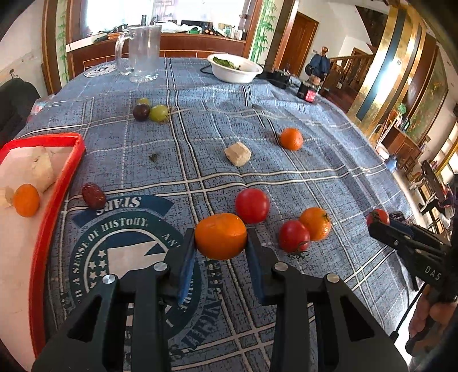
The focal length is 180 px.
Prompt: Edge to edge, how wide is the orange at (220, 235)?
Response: 1.3 inches.

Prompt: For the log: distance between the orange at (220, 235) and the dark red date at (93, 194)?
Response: 4.9 inches.

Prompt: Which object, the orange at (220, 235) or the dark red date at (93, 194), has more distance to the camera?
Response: The dark red date.

